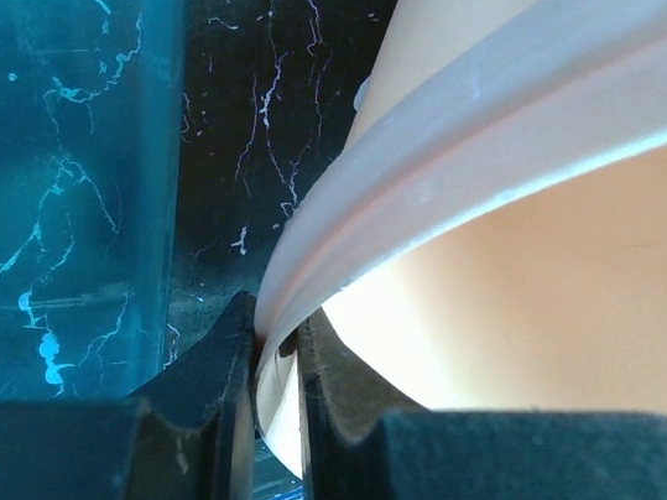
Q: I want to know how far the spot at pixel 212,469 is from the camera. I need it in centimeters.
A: About 4.8 cm.
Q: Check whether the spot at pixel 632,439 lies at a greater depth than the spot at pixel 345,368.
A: No.
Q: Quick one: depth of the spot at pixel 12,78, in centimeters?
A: About 17.9 cm.
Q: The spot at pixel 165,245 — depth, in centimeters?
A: About 24.2 cm.
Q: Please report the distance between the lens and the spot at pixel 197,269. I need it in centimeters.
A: About 25.7 cm.
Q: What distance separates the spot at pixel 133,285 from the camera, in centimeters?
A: About 24.1 cm.
